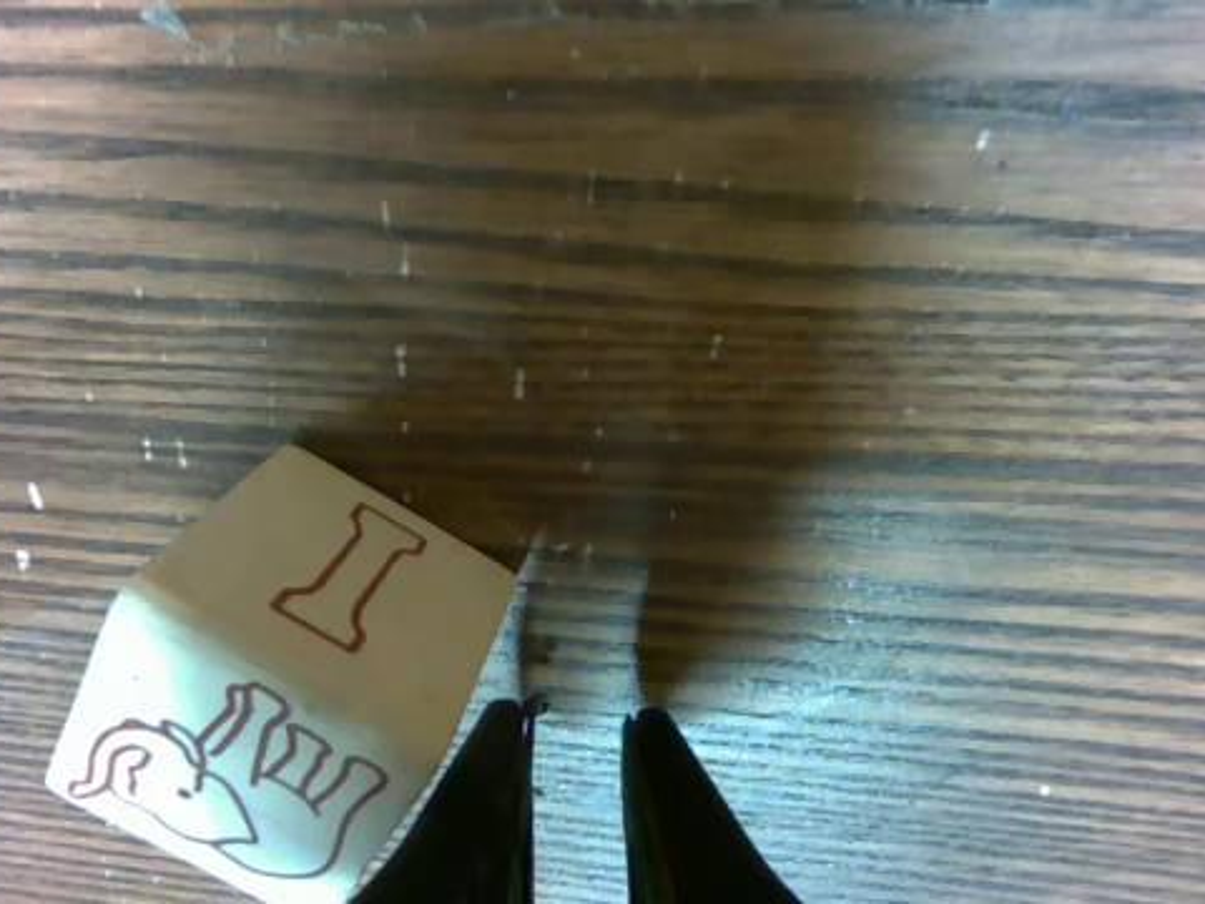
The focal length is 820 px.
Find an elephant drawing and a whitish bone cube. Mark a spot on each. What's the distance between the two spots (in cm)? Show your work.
Elephant drawing: pixel (237, 779), depth ≈ 7.3 cm
Whitish bone cube: pixel (292, 649), depth ≈ 7.4 cm
Difference across the image ≈ 1.3 cm
Depth difference = 7.4 − 7.3 = 0.1 cm
Total distance = √(difference across the image² + depth difference²) = √(1.3² + 0.1²) = 1.3 cm
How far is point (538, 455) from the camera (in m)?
0.09
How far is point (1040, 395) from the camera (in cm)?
7.8
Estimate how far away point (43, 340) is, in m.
0.09
